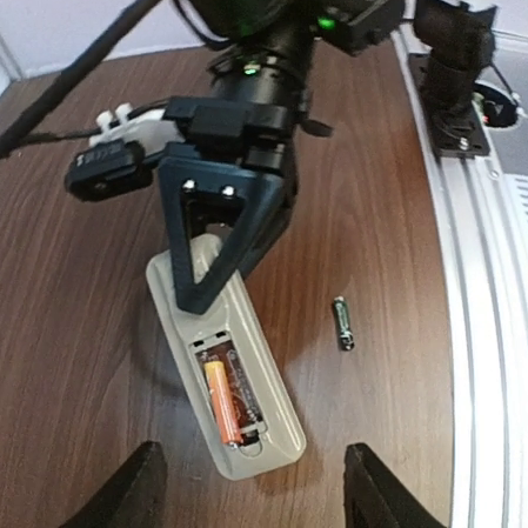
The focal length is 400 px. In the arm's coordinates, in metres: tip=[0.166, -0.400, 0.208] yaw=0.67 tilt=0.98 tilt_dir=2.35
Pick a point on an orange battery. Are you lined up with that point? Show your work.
Orange battery: at (220, 392)
Going straight down, the gripper lands at: (285, 468)
Offset right in the picture ≈ -0.030 m
Offset up in the picture ≈ 0.038 m
Picture right, in the arm's axes = (cos(yaw), sin(yaw)) = (cos(0.67), sin(0.67)) = (0.784, 0.621)
Picture up, in the arm's axes = (-sin(yaw), cos(yaw)) = (-0.621, 0.784)
Move = offset right × picture right + offset up × picture up = -0.030 × (0.784, 0.621) + 0.038 × (-0.621, 0.784) = (-0.047, 0.011) m
Target = tip + move = (0.166, -0.400) + (-0.047, 0.011) = (0.119, -0.389) m
Length of the move = √((-0.047)² + 0.011²) = 0.048 m
Lined up (within 0.02 m)? 0.048 ≥ 0.02, so no
